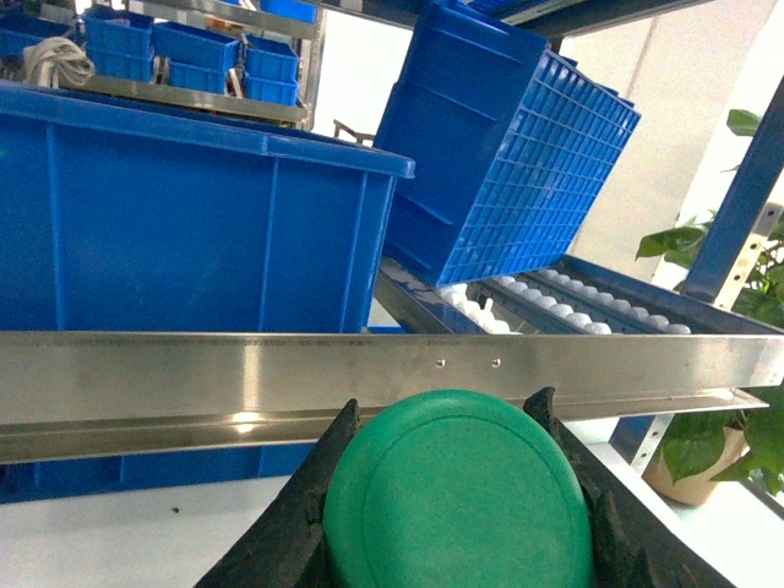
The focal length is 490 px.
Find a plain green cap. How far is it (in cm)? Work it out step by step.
Location: (453, 493)
Endpoints: (330, 489), (580, 489)
Apparent size = 580 - 330 = 250 px
True size ~ 3.5 cm
Depth = focal length * true size / apparent size = 490 * 3.5 / 250 = 6.9 cm
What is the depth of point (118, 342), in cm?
32.1
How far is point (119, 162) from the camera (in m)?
0.31
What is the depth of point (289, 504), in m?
0.07
